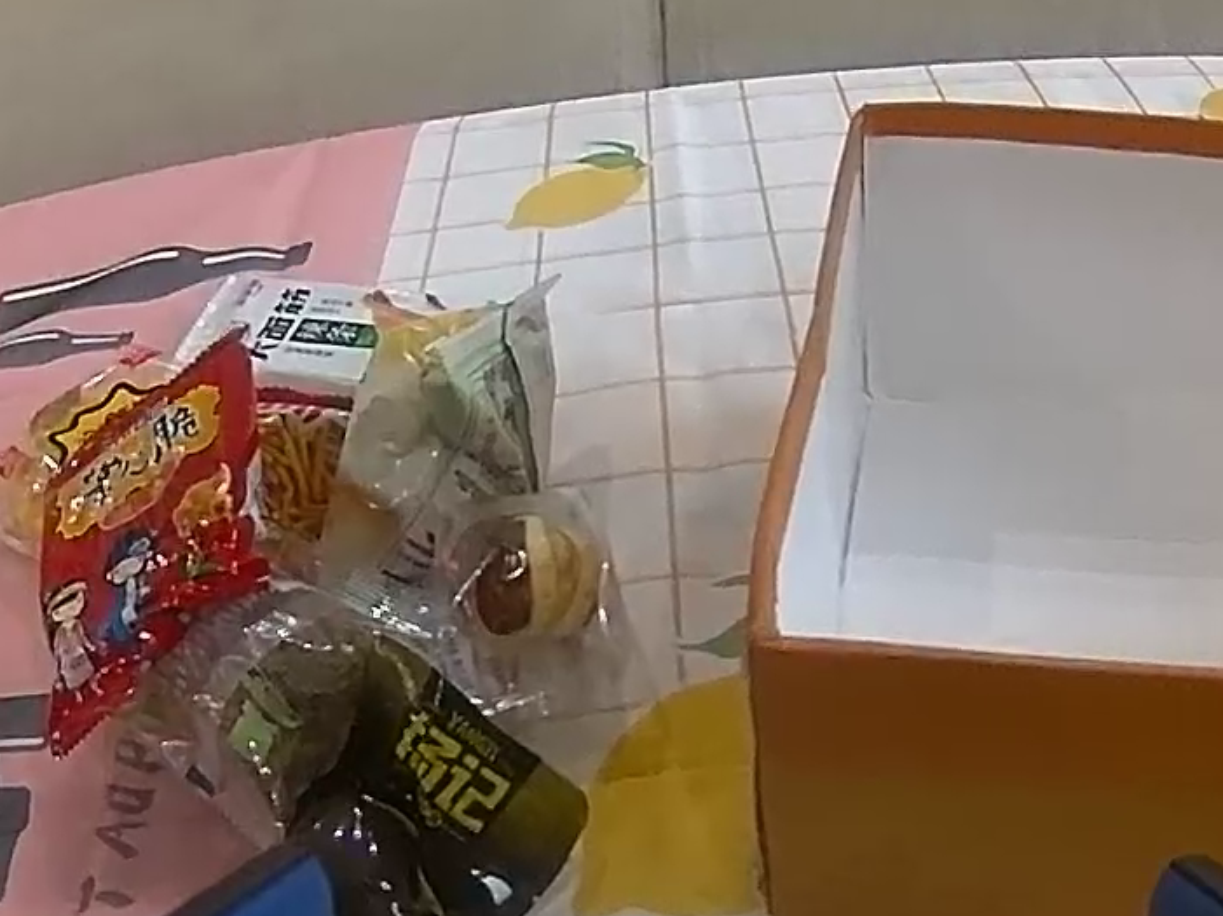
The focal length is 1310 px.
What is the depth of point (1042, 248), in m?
0.40
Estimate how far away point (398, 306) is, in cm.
50.0
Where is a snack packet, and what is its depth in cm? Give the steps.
Location: (438, 824)
Opposite edges: (297, 824), (521, 915)
Apparent size = √((521 − 297)² + (915 − 824)²) = 242 px
Actual size ≈ 6.1 cm
Depth = focal length × actual size / apparent size = 1310 × 6.1 / 242 = 33.0 cm
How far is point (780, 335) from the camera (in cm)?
48.3
